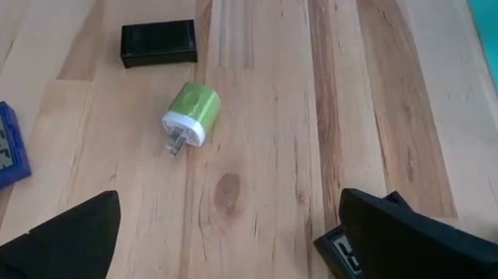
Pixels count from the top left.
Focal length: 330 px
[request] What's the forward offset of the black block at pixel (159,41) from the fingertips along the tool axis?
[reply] About 18.5 centimetres
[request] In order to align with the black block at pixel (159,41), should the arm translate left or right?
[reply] Left
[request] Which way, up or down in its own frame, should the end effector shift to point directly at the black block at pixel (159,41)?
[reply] Up
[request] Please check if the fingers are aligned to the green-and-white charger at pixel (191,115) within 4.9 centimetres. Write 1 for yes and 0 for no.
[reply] 1
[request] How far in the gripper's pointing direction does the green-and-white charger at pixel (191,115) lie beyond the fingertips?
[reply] About 11.9 centimetres
